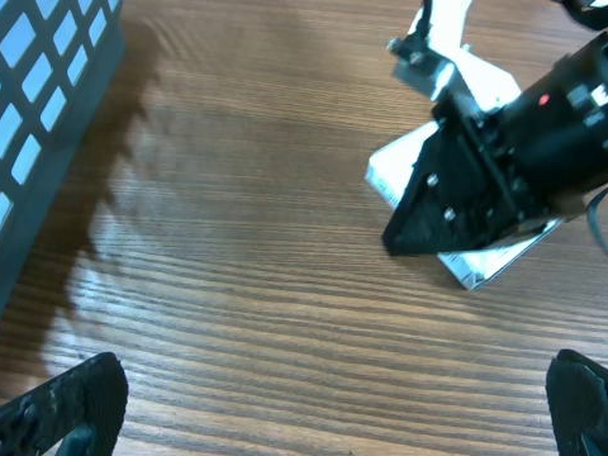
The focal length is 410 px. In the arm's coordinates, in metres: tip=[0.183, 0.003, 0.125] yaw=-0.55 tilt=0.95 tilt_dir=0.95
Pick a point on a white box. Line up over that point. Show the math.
White box: pixel (480, 265)
Where the gripper would land: (309, 416)
Gap right in the image ≈ 0.097 m
Gap up in the image ≈ 0.082 m
Image right, in the arm's axes = (cos(yaw), sin(yaw)) = (cos(-0.55), sin(-0.55)) = (0.853, -0.523)
Image up, in the arm's axes = (-sin(yaw), cos(yaw)) = (0.523, 0.853)
Move = gap right * image right + gap up * image up = 0.097 * (0.853, -0.523) + 0.082 * (0.523, 0.853) = (0.126, 0.019) m
Target = tip + move = (0.183, 0.003) + (0.126, 0.019) = (0.309, 0.022) m
Length of the move = sqrt(0.126^2 + 0.019^2) = 0.127 m
Lined up before moving (within 0.02 m)? 0.127 >= 0.02, so no
